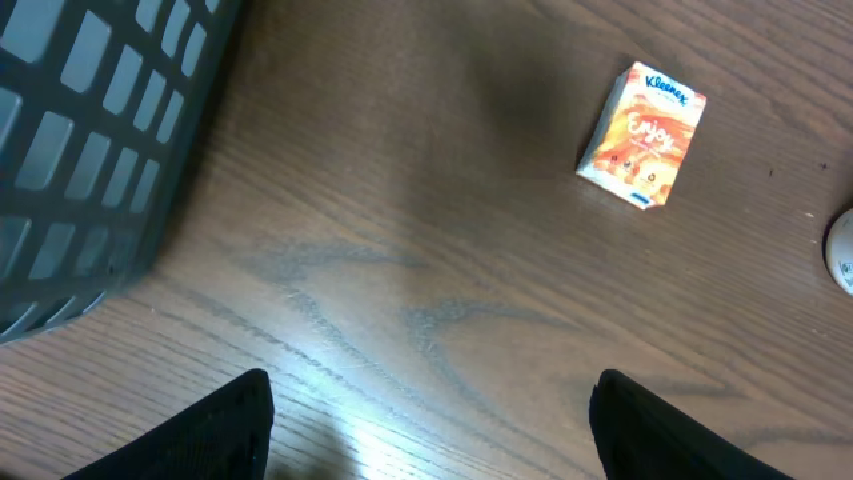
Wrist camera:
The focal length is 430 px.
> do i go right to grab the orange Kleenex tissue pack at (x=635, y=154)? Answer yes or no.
yes
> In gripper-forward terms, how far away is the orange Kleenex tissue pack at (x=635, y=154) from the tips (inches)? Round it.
Still 7 inches.
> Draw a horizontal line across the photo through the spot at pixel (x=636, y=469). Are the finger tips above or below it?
In the photo, the finger tips are above the spot at pixel (x=636, y=469).
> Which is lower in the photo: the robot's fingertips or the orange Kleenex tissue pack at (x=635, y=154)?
The robot's fingertips are lower in the photo.
